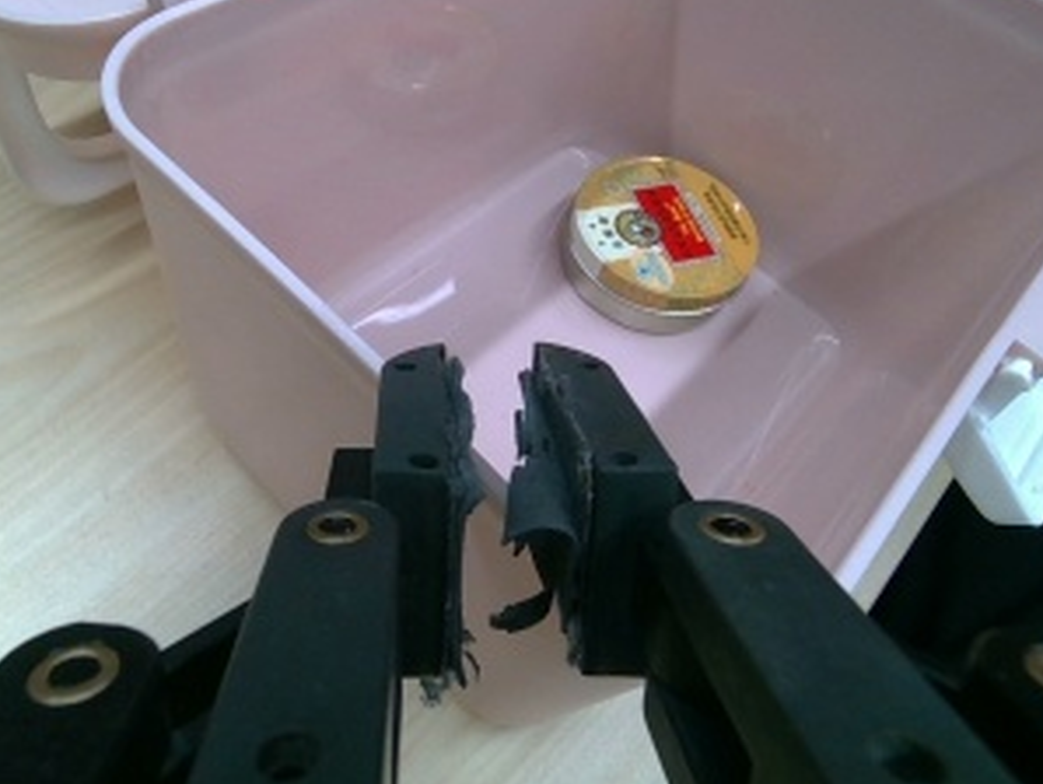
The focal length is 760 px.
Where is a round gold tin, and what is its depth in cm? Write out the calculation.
Location: (659, 225)
Edge pixels: (573, 216), (745, 274)
Apparent size = √((745 - 573)² + (274 - 216)²) = 182 px
Actual size ≈ 6.6 cm
Depth = focal length × actual size / apparent size = 760 × 6.6 / 182 = 27.6 cm
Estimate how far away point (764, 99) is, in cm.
26.8
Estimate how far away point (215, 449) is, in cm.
24.1
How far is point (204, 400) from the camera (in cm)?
22.1
